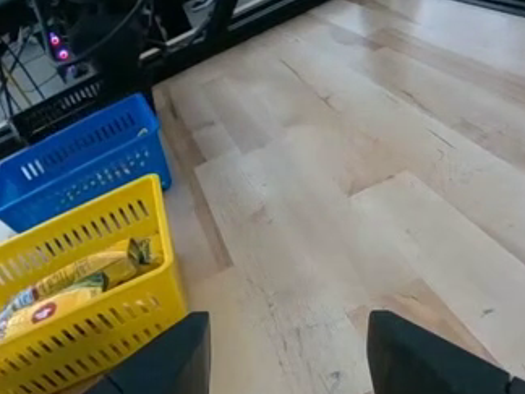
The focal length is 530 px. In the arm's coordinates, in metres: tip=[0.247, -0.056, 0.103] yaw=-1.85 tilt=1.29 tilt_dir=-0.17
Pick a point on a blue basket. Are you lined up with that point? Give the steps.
Blue basket: pixel (80, 174)
Where the gripper would land if lowered straight down: below the picture
Offset right in the picture ≈ -0.178 m
Offset up in the picture ≈ 0.283 m
Picture right, in the arm's axes = (cos(yaw), sin(yaw)) = (cos(-1.85), sin(-1.85)) = (-0.276, -0.961)
Picture up, in the arm's axes = (-sin(yaw), cos(yaw)) = (0.961, -0.276)
Move = offset right × picture right + offset up × picture up = -0.178 × (-0.276, -0.961) + 0.283 × (0.961, -0.276) = (0.321, 0.093) m
New position = tip + move = (0.247, -0.056) + (0.321, 0.093) = (0.568, 0.037) m
Length of the move = √(0.321² + 0.093²) = 0.334 m
Lined up (within 0.02 m)? 0.334 ≥ 0.02, so no
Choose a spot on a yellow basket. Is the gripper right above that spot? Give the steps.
Yellow basket: pixel (47, 357)
Where the gripper would land if lowered straight down: below the picture
Offset right in the picture ≈ -0.162 m
Offset up in the picture ≈ 0.113 m
Picture right, in the arm's axes = (cos(yaw), sin(yaw)) = (cos(-1.85), sin(-1.85)) = (-0.276, -0.961)
Picture up, in the arm's axes = (-sin(yaw), cos(yaw)) = (0.961, -0.276)
Move = offset right × picture right + offset up × picture up = -0.162 × (-0.276, -0.961) + 0.113 × (0.961, -0.276) = (0.153, 0.124) m
New position = tip + move = (0.247, -0.056) + (0.153, 0.124) = (0.400, 0.068) m
Length of the move = √(0.153² + 0.124²) = 0.197 m
Lined up (within 0.02 m)? 0.197 ≥ 0.02, so no
